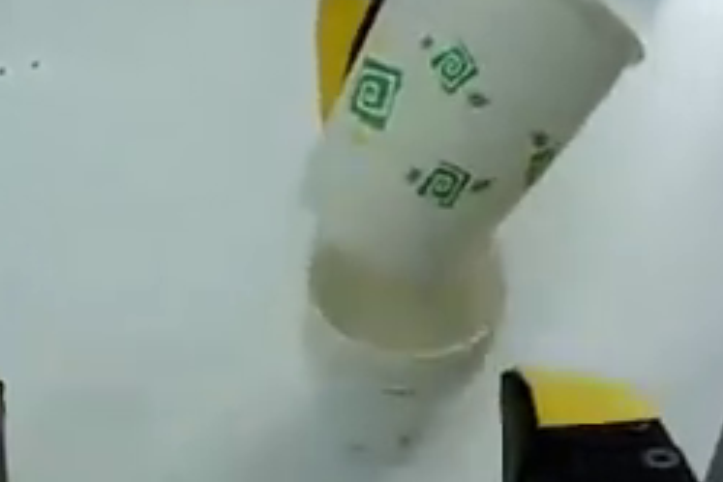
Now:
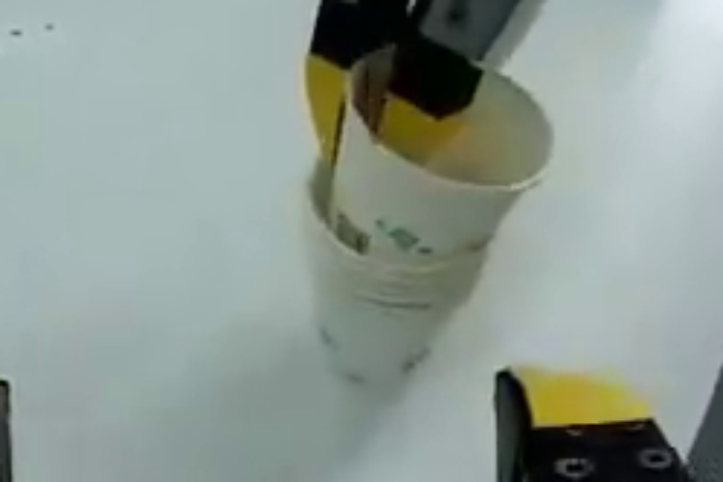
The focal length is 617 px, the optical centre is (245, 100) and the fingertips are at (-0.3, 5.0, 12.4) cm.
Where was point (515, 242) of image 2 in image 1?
[522, 259]
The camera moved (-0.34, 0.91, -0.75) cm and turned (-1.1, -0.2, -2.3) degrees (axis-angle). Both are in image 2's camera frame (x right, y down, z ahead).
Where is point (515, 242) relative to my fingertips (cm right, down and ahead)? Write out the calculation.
Same point in image 1: (522, 259)
Lens distortion: too large to triangulate
Depth by eye ≈ 33.5 cm
Right of the camera ≈ 16.1 cm
Down from the camera ≈ 8.5 cm
From the fingertips = (right, down, depth) - fingertips = (16.1, 8.5, 33.5) - (-0.3, 5.0, 12.4) = (16.4, 3.5, 21.1) cm
If I closed now, would that point be between the fingertips? no
